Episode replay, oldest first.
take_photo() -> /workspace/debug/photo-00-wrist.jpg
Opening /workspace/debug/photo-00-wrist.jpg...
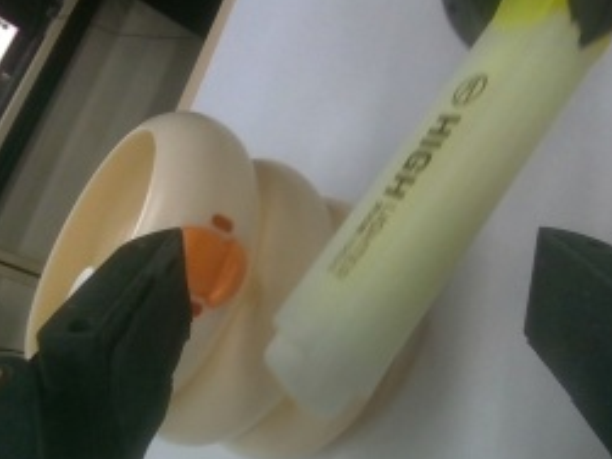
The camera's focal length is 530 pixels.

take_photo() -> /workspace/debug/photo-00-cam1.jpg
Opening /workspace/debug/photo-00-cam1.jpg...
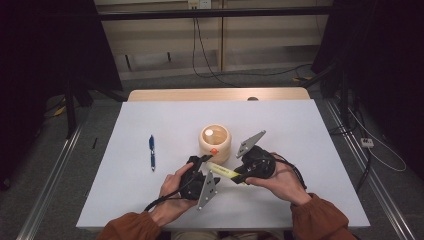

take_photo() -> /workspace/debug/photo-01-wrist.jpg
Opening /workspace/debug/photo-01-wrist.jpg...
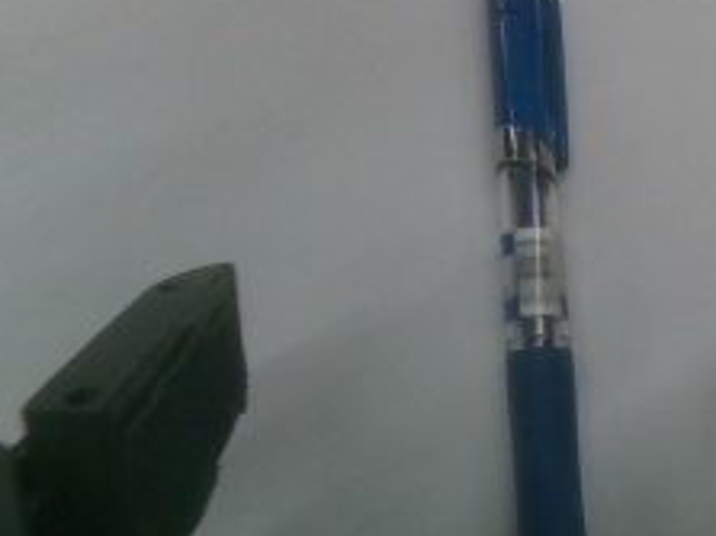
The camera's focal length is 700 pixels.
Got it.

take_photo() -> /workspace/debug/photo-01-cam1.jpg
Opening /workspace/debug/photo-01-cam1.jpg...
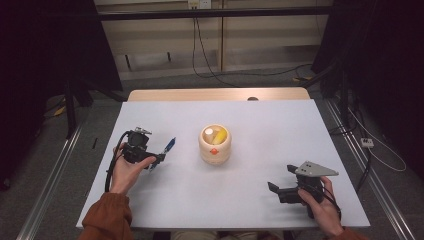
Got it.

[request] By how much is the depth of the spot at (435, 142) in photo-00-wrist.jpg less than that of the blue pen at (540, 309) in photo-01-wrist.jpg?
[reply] 27 millimetres
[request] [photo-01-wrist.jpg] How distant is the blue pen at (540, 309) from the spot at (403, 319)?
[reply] 26 millimetres
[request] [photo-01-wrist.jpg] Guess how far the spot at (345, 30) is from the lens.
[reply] 150 millimetres
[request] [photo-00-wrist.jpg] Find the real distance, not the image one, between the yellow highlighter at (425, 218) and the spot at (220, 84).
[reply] 375 millimetres
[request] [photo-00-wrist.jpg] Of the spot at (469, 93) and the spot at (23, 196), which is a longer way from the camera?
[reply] The spot at (23, 196)
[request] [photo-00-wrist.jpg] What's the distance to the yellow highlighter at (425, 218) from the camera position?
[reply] 92 millimetres
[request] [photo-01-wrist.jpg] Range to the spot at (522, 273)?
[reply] 129 millimetres
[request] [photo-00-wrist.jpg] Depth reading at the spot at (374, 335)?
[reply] 90 millimetres
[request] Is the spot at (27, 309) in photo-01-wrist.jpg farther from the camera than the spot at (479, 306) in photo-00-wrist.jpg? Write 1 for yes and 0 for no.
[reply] 0
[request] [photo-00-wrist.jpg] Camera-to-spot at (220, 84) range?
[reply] 436 millimetres
